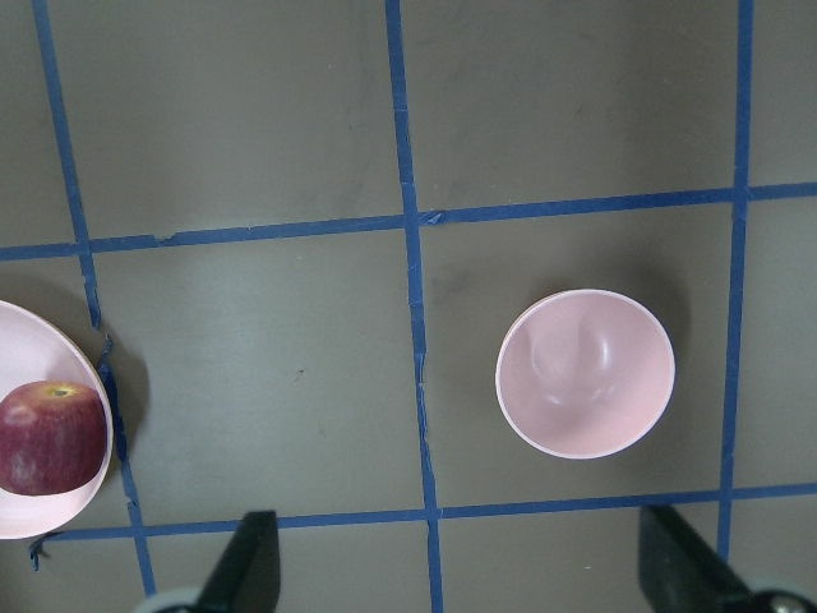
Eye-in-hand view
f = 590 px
What are the components, in cm, of the vector that starts at the fingertips and ends at the apple? Use camera axes x forward, y left, z up.
(23.5, 25.2, -1.7)
